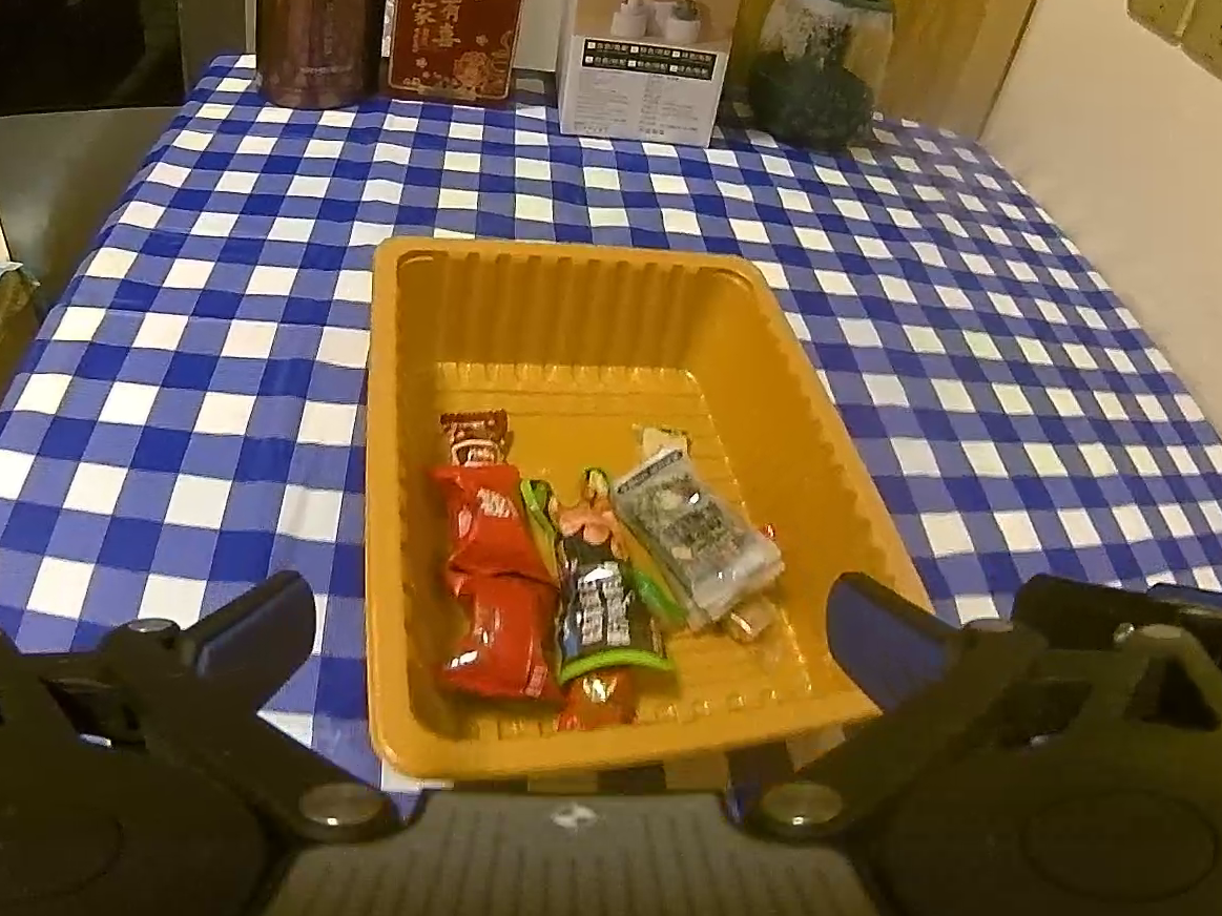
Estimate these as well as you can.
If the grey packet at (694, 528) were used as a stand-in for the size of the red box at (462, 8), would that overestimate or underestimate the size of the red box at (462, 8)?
underestimate
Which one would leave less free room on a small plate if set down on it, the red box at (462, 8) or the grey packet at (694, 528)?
the red box
